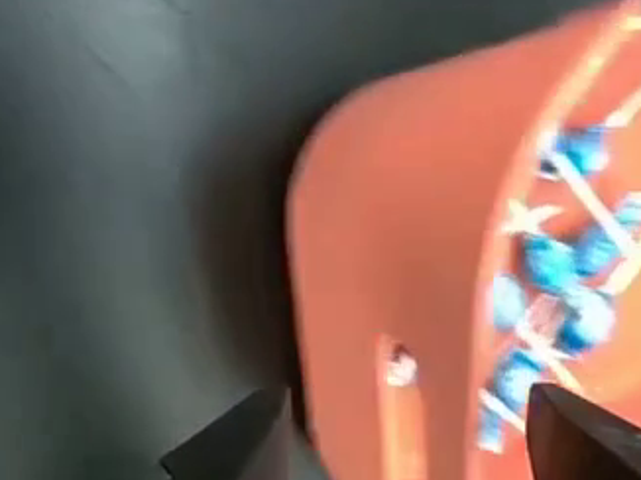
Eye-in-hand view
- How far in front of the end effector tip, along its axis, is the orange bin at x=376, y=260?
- ~3.8 cm
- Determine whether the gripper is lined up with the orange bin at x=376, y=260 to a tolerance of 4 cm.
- yes
